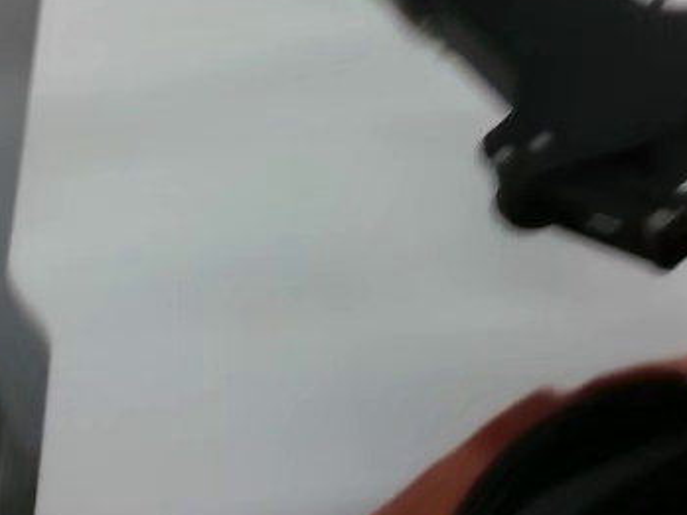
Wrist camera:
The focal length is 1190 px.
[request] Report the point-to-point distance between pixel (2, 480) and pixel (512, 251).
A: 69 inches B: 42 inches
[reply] B: 42 inches
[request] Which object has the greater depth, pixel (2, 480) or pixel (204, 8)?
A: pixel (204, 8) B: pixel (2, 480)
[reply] B: pixel (2, 480)
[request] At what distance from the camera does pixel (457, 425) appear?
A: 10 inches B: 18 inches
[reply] B: 18 inches
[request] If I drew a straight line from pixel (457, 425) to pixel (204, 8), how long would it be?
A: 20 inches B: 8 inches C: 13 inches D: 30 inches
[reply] C: 13 inches
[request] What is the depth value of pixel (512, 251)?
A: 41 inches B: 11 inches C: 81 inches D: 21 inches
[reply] D: 21 inches
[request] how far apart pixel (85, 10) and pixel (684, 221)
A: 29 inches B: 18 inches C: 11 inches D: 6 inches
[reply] B: 18 inches
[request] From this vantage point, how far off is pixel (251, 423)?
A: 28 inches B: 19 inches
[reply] B: 19 inches
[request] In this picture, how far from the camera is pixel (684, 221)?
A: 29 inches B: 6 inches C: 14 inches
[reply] C: 14 inches
